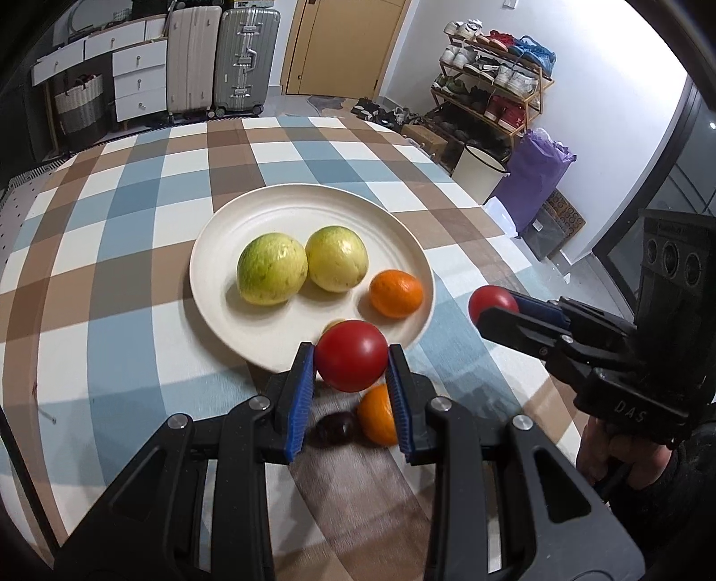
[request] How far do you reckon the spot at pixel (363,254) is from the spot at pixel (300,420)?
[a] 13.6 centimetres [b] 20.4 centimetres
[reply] [a]
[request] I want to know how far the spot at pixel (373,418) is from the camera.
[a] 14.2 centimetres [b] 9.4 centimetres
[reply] [a]
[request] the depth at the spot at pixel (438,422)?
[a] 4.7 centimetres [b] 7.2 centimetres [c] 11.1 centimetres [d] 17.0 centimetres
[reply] [b]
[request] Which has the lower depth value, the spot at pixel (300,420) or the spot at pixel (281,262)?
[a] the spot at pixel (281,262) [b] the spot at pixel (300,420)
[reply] [b]
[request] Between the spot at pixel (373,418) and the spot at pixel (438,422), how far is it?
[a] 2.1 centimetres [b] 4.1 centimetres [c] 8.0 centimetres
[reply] [c]
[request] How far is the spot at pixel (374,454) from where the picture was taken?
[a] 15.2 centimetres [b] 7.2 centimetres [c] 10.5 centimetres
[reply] [a]
